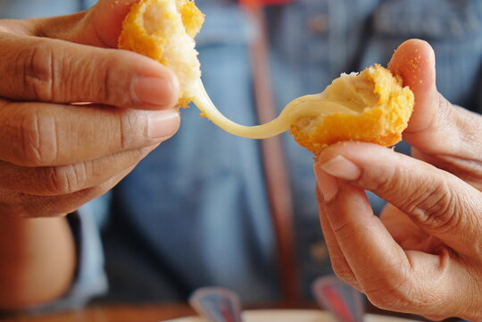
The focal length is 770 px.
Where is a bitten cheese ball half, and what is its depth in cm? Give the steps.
Location: (358, 111)
Endpoints: (293, 134), (411, 92)
Span in pixels = sqrt((411 - 293)^2 + (134 - 92)^2) = 125 px
Actual span ≈ 4.0 cm
Depth = focal length * actual span / span in pixels = 770 * 4.0 / 125 = 24.6 cm
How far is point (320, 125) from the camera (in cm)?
24.5
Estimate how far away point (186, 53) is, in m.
0.248
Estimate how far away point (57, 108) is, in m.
0.236
